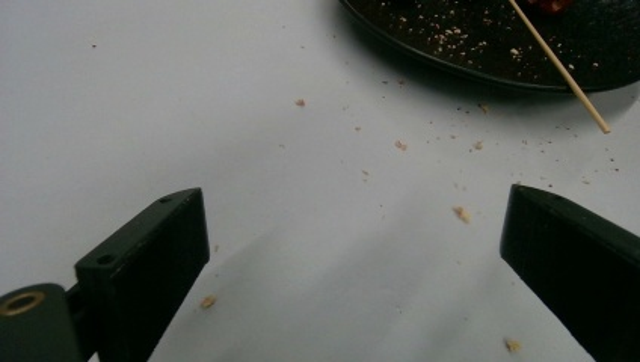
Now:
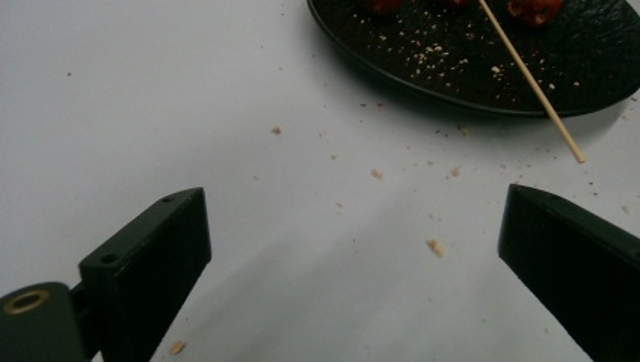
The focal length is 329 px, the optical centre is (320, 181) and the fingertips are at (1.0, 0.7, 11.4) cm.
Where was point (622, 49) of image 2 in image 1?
[638, 34]
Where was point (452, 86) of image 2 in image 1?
[473, 63]
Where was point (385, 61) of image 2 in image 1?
[407, 38]
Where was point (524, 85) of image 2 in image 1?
[545, 65]
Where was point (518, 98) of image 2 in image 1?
[539, 75]
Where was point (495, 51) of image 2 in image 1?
[513, 35]
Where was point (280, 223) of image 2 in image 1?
[306, 189]
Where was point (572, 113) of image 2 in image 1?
[595, 89]
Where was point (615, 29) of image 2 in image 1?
[630, 16]
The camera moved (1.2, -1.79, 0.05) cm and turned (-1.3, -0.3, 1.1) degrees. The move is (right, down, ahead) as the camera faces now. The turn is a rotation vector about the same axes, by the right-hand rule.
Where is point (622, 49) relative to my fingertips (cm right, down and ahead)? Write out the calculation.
In image 1: (638, 34)
Lens distortion: small
Corrected for the turn = (638, 34) rotated by (1.3, 0.3, -1.1) degrees = (642, 18)
Disparity in y = 18 − 49 = -31 px
Pixels from centre = 18 − 181 = -163 px
Depth = (focal length × move down − pixels from centre × move ahead) / disparity = (329 × (-1.79) − (-163) × 0.05) / (-31) = (-588.91 − (-8.15)) / (-31) = -580.76 / (-31) = 18.7 cm
Right of the camera ≈ 17.3 cm
Down from the camera ≈ -7.6 cm
Offset = (right, down, depth) − fingertips = (17.3, -7.6, 18.7) − (1.0, 0.7, 11.4) = (16.3, -8.3, 7.3) cm
Between the fingers? no
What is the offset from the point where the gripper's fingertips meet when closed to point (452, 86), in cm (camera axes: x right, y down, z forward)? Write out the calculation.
In image 1: (473, 63)
Lens distortion: small
Corrected for the turn = (473, 63) rotated by (1.3, 0.3, -1.1) degrees = (474, 51)
Disparity in y = 51 − 86 = -35 px
Pixels from centre = 51 − 181 = -130 px
Depth = (focal length × move down − pixels from centre × move ahead) / disparity = (329 × (-1.79) − (-130) × 0.05) / (-35) = (-588.91 − (-6.5)) / (-35) = -582.41 / (-35) = 16.6 cm
Right of the camera = (x − centre x) × depth / focal length = (452 − 320) × 16.6 / 329 = 6.7 cm
Down from the camera = (y − centre y) × depth / focal length = (86 − 181) × 16.6 / 329 = -4.8 cm
Offset = (right, down, depth) − fingertips = (6.7, -4.8, 16.6) − (1.0, 0.7, 11.4) = (5.7, -5.5, 5.2) cm
Between the fingers? no
